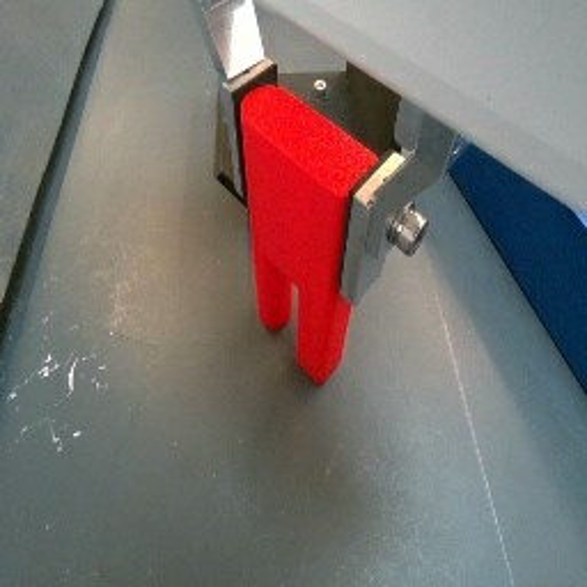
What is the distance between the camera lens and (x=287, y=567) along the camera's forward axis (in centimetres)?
15.4

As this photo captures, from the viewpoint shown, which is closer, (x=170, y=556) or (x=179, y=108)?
(x=170, y=556)

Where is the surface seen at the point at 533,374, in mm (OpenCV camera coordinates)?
(135, 34, 194)

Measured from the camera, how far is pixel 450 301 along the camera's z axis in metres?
0.213

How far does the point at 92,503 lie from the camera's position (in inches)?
6.44

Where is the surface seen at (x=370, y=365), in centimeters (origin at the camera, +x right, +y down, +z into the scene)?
(4.5, 3.0, 19.5)

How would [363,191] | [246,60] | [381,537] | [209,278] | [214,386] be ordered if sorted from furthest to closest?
[209,278] > [214,386] > [381,537] > [246,60] > [363,191]

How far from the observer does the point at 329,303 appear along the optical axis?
0.483ft

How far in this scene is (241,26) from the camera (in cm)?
13.2

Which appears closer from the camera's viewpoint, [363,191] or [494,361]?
[363,191]

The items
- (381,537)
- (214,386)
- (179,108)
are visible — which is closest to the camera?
(381,537)

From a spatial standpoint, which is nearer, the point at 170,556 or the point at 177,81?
the point at 170,556

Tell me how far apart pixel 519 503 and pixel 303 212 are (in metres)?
0.146

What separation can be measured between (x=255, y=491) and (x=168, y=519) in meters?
0.040

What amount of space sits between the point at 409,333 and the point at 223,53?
0.144 m

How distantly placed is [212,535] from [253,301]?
0.094m

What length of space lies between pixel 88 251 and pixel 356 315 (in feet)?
0.552

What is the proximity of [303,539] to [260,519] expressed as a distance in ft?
0.068

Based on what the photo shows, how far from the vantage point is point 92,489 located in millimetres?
166

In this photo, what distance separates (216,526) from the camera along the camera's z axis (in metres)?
0.161

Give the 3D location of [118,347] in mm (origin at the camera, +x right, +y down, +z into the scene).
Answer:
(-93, 22, 196)

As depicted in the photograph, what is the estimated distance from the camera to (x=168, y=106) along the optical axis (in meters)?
0.283

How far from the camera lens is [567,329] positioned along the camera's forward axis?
192 mm
